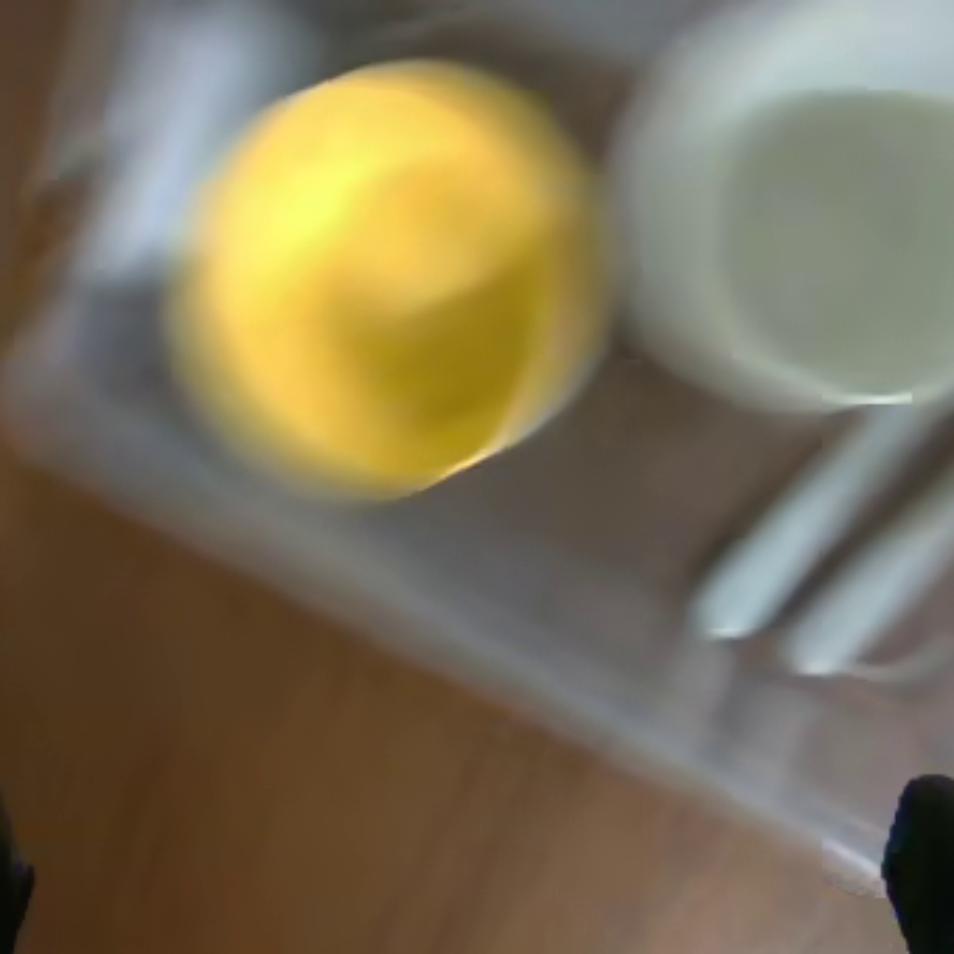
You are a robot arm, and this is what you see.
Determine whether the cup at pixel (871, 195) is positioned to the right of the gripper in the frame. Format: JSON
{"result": true}
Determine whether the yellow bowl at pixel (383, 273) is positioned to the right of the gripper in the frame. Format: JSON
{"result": false}
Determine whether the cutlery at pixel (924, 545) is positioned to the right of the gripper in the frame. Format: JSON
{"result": true}
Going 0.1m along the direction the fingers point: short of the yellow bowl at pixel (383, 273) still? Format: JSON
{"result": true}
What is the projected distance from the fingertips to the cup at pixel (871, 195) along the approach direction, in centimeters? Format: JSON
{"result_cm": 22.6}
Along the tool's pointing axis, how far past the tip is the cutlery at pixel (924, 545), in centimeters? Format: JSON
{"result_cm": 19.6}
